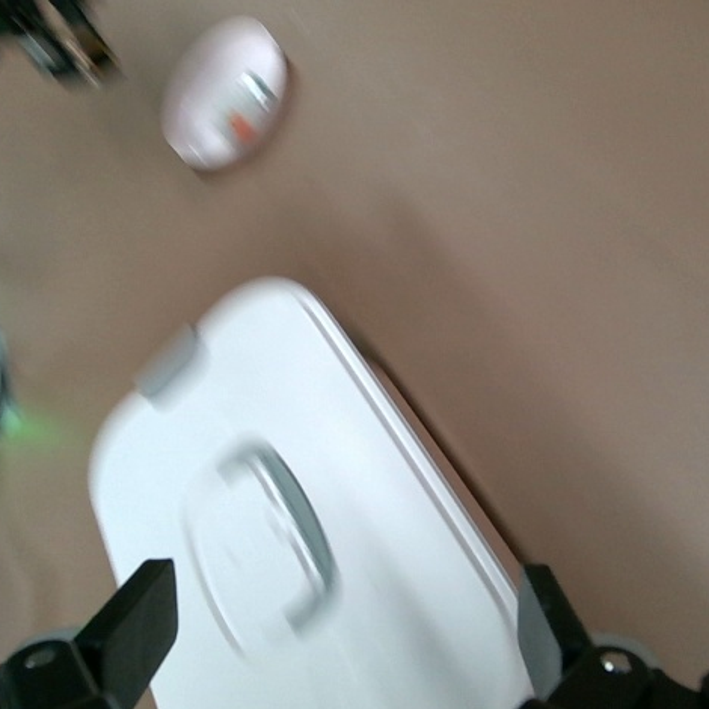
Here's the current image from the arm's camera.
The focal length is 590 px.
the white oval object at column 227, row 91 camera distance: 70.6cm.
